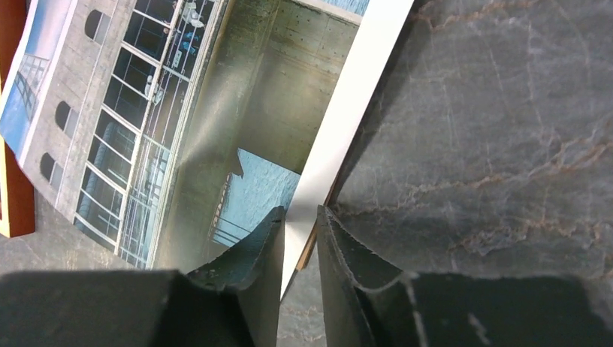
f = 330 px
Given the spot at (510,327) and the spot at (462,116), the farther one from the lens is the spot at (462,116).
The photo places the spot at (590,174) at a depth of 105 mm.
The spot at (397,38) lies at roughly 129 mm from the camera.
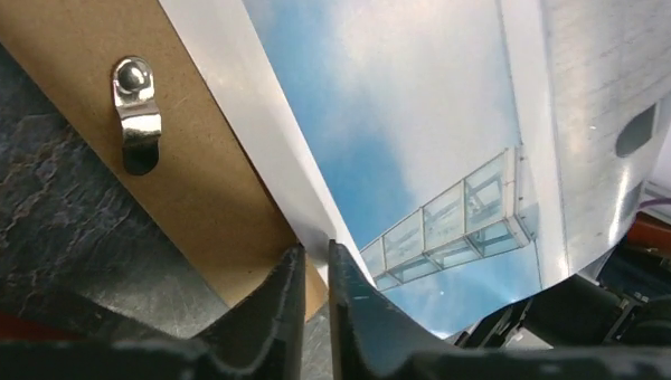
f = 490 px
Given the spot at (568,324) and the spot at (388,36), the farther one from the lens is the spot at (568,324).
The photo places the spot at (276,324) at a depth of 84 mm.
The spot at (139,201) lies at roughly 101 mm from the camera.
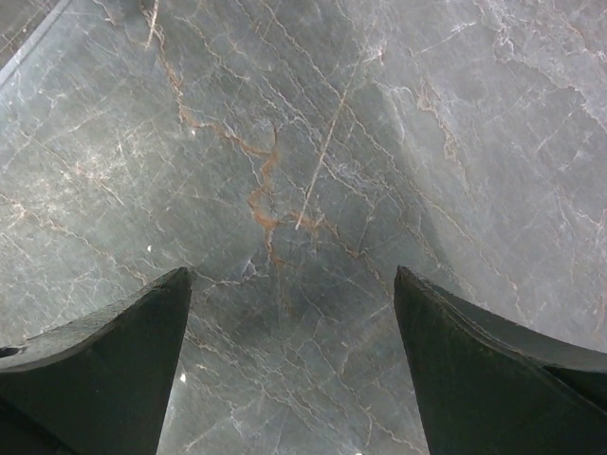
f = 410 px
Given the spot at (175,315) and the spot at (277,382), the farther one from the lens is the spot at (277,382).
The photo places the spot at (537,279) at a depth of 185 mm.
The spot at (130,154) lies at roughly 153 mm from the camera.
